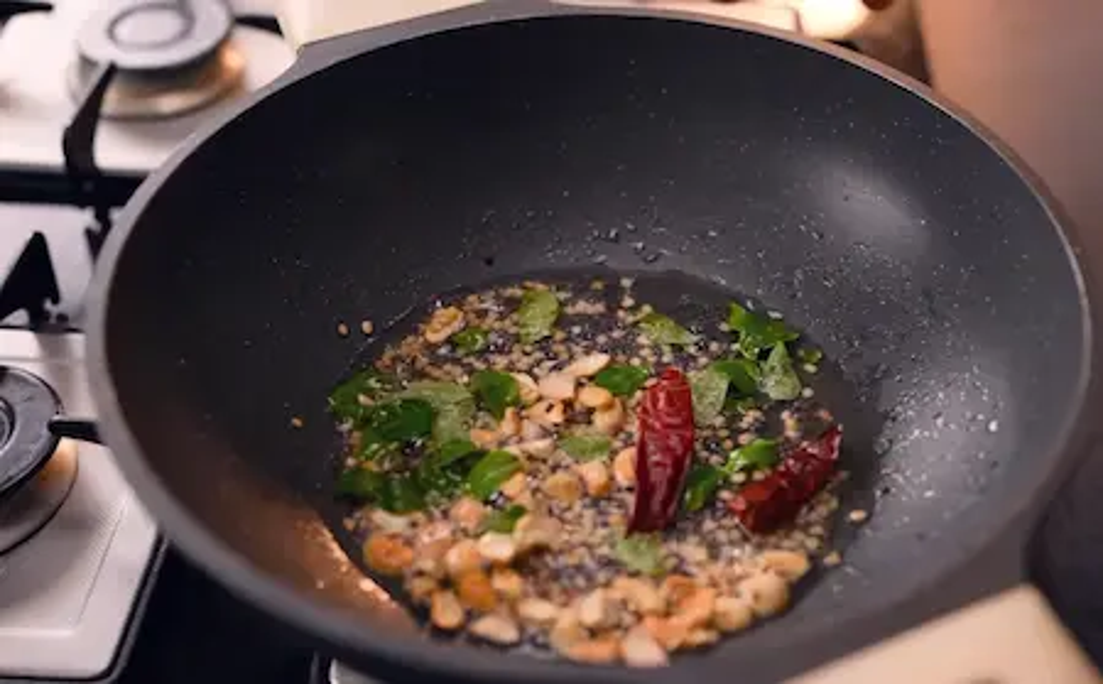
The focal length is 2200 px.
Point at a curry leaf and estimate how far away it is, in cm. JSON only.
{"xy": [383, 489], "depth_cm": 67.0}
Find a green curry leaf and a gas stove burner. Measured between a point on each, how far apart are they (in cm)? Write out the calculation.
Green curry leaf: pixel (758, 329), depth ≈ 72.4 cm
Gas stove burner: pixel (165, 87), depth ≈ 78.4 cm
Difference in the image plane ≈ 22.3 cm
Depth difference = 78.4 - 72.4 = 6.0 cm
Distance = sqrt(difference in the image plane^2 + depth difference^2) = sqrt(22.3^2 + 6.0^2) = 23.1 cm
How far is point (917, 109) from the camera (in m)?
0.689
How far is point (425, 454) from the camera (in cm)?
68.3
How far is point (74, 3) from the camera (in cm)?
84.7
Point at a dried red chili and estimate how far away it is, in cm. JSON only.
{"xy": [663, 452], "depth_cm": 66.4}
